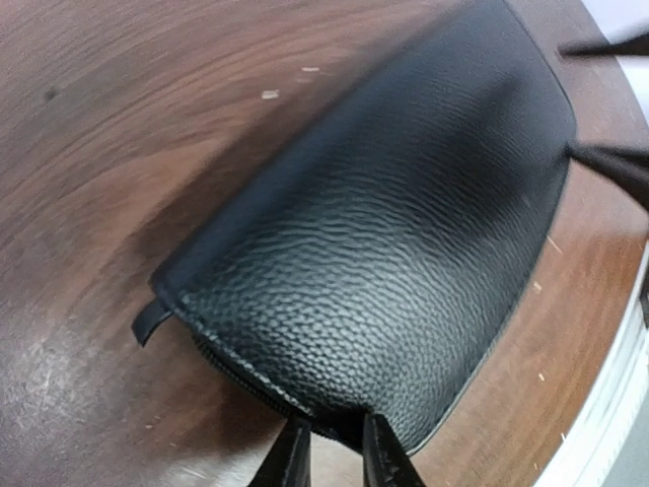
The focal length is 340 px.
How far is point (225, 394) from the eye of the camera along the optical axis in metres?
0.107

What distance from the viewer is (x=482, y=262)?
0.138 metres

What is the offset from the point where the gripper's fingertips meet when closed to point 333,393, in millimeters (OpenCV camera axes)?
(-1, -9, 9)

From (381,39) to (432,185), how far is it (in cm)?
7.9

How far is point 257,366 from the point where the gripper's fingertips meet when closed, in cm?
3.1

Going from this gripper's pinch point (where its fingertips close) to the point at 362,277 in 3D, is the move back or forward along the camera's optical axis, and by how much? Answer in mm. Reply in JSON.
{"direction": "forward", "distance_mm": 19}

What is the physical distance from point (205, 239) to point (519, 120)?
0.172m

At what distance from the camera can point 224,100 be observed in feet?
0.373

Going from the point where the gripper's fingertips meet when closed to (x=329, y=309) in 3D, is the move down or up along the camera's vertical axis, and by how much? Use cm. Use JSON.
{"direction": "up", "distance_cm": 3.5}

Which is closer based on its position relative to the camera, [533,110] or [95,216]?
[95,216]

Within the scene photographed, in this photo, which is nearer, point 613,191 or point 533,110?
point 533,110

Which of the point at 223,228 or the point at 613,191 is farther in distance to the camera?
the point at 613,191

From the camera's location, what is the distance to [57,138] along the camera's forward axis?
0.090 metres

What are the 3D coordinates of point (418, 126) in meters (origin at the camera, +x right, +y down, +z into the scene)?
(0.035, -0.052, 0.131)

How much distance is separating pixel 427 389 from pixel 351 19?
0.543 feet

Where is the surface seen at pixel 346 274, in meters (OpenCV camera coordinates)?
(0.004, 0.007, 0.110)

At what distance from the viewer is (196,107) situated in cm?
11.0

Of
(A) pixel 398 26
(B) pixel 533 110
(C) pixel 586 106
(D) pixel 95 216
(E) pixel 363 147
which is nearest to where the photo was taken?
(D) pixel 95 216

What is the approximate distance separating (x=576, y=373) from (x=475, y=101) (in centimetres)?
18.9

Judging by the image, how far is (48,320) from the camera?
8.6 cm

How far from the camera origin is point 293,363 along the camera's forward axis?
0.321ft

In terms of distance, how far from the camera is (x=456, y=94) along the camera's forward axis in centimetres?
14.3

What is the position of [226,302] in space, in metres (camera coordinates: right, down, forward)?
(-0.030, 0.014, 0.092)

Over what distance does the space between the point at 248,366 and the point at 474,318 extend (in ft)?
0.306

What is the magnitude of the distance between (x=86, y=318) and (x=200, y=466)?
66mm

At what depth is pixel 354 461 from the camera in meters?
0.122

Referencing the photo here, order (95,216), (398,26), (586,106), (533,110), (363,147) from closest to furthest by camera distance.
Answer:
1. (95,216)
2. (363,147)
3. (398,26)
4. (533,110)
5. (586,106)
